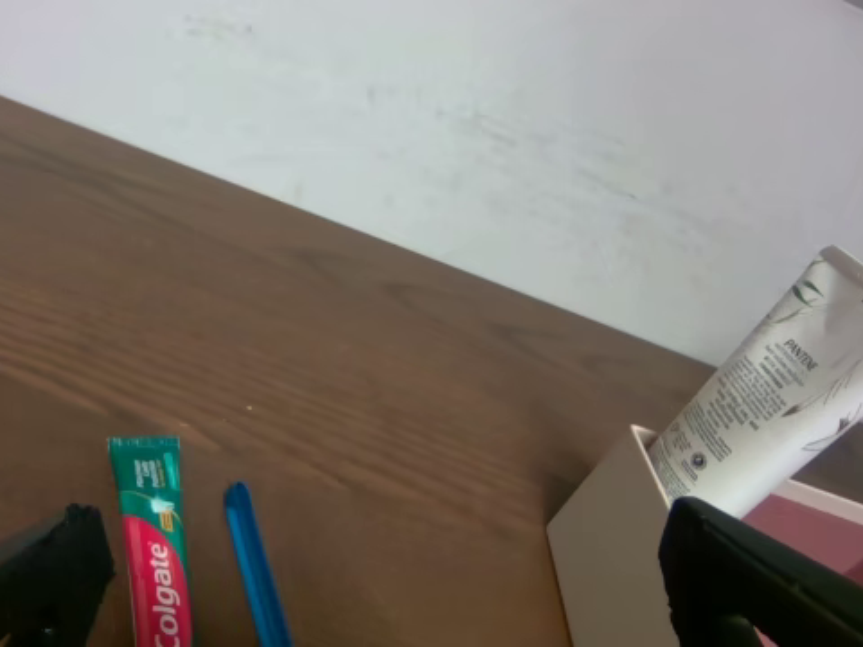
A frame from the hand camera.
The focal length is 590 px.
(1) Suppose a coordinate system puts the Colgate toothpaste tube near (144, 457) at a lower x than the white Pantene tube near (847, 338). Toward which image side, left or right, does x increase?
A) right
B) left
Solution: A)
(2) If the image were rotated by 180 degrees, would the white Pantene tube near (847, 338) lie to the right or left of the Colgate toothpaste tube near (144, 457)?
A) left
B) right
Solution: A)
